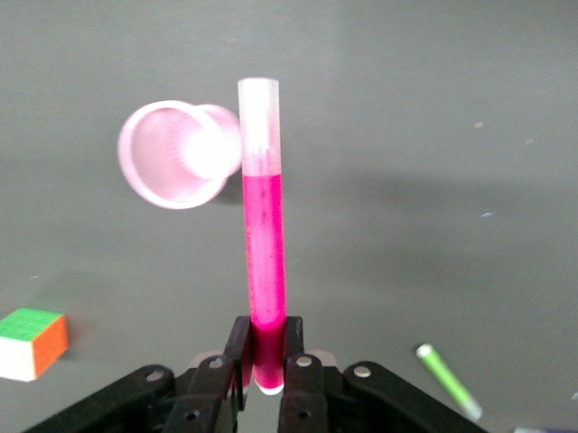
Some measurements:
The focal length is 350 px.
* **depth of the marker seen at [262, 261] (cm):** 14
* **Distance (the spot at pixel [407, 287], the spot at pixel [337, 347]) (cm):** 12
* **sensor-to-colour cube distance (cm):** 42
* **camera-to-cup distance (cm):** 38
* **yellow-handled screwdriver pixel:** no yellow-handled screwdriver in this image
